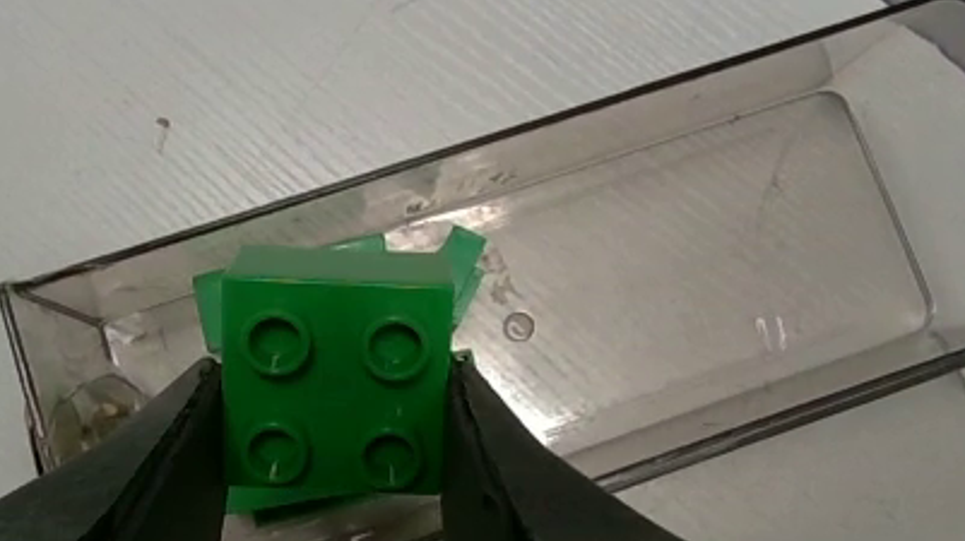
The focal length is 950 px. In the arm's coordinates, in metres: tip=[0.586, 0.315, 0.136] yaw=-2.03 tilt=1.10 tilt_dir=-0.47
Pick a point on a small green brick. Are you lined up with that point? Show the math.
Small green brick: pixel (335, 337)
Going straight down, the gripper lands at: (336, 383)
Gap right in the picture ~ 0.000 m
Gap up in the picture ~ 0.004 m
Picture right, in the arm's axes = (cos(yaw), sin(yaw)) = (cos(-2.03), sin(-2.03)) = (-0.443, -0.896)
Picture up, in the arm's axes = (-sin(yaw), cos(yaw)) = (0.896, -0.443)
Move = gap right * picture right + gap up * picture up = 0.000 * (-0.443, -0.896) + 0.004 * (0.896, -0.443) = (0.004, -0.002) m
Target = tip + move = (0.586, 0.315) + (0.004, -0.002) = (0.590, 0.313) m
Length of the move = sqrt(0.004**2 + (-0.002)**2) = 0.004 m
Lined up (within 0.02 m)? 0.004 < 0.02, so yes
